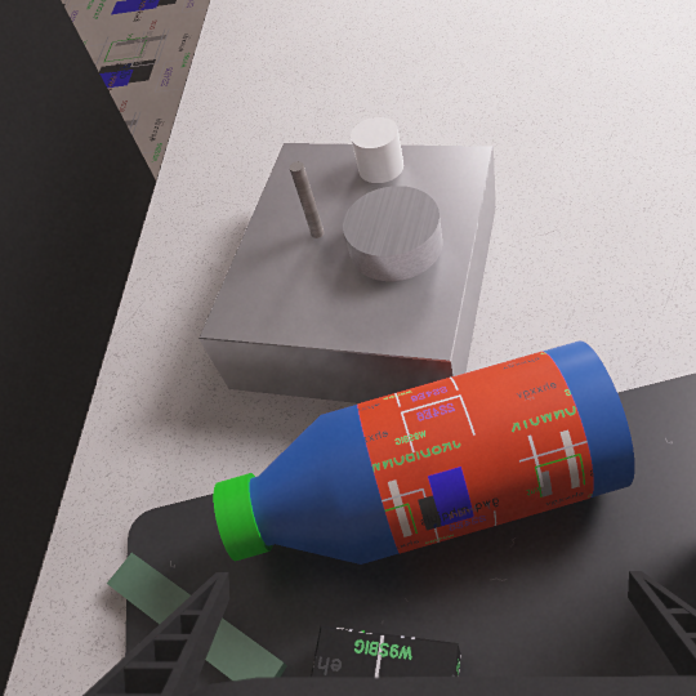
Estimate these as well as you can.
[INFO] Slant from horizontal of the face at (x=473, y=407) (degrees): 2
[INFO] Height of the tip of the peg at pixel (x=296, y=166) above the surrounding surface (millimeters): 40
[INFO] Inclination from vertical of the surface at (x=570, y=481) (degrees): 20
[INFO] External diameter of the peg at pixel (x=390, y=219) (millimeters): 42
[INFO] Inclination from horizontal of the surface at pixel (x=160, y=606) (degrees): 0
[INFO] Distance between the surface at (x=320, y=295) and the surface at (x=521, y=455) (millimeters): 119
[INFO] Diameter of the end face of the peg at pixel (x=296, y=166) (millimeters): 6
